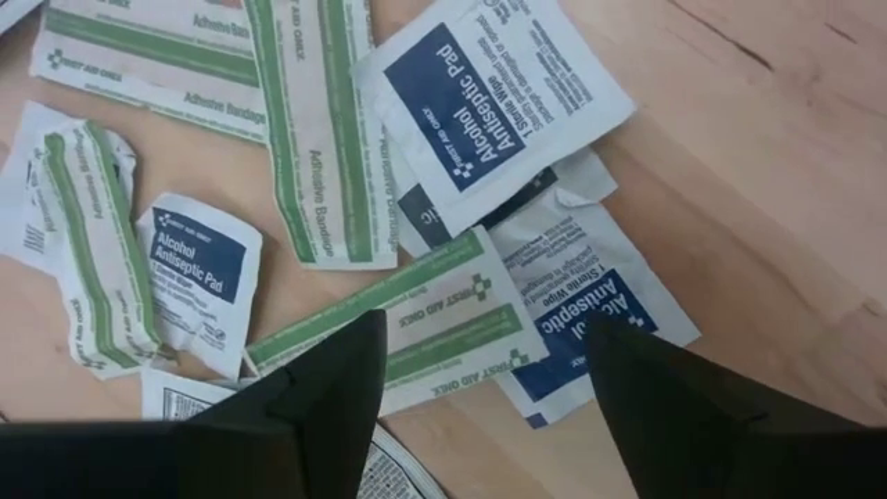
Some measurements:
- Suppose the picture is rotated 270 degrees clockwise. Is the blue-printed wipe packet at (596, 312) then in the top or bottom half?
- top
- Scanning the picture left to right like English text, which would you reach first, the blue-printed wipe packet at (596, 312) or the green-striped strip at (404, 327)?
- the green-striped strip
